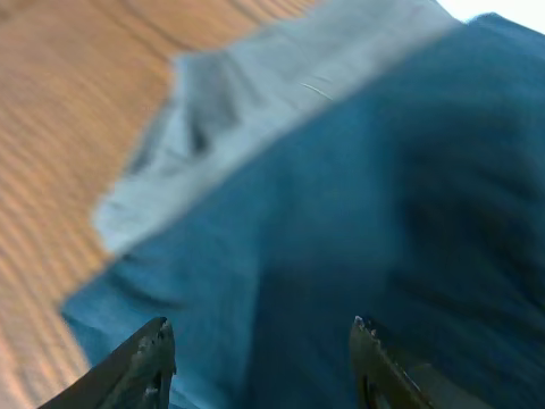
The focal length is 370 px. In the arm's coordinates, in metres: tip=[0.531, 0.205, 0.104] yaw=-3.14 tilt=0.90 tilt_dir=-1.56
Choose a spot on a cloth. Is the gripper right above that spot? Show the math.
Cloth: at (422, 215)
Going straight down, the gripper lands at: (262, 352)
Offset right in the picture ≈ 0.076 m
Offset up in the picture ≈ 0.061 m
Picture right, in the arm's axes = (cos(yaw), sin(yaw)) = (cos(-3.14), sin(-3.14)) = (-1.000, -0.002)
Picture up, in the arm's axes = (-sin(yaw), cos(yaw)) = (0.002, -1.000)
Move = offset right × picture right + offset up × picture up = 0.076 × (-1.000, -0.002) + 0.061 × (0.002, -1.000) = (-0.076, -0.061) m
Target = tip + move = (0.531, 0.205) + (-0.076, -0.061) = (0.455, 0.144) m
Distance to move = √((-0.076)² + (-0.061)²) = 0.097 m
Lined up (within 0.02 m)? 0.097 ≥ 0.02, so no
